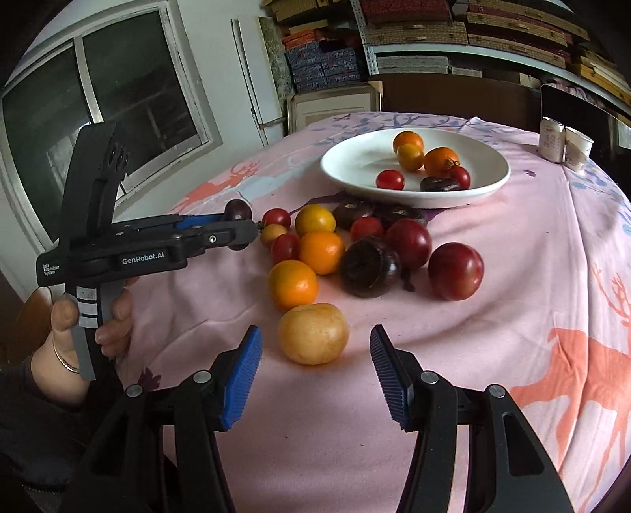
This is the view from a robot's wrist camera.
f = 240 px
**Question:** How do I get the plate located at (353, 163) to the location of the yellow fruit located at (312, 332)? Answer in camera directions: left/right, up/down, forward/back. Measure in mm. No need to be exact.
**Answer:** 58 millimeters to the left, then 193 millimeters down, then 214 millimeters back

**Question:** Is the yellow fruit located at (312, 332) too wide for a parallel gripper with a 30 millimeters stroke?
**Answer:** yes

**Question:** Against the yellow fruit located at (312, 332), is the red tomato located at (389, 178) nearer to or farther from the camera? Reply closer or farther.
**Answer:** farther

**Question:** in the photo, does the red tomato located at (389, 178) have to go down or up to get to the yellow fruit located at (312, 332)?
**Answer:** down

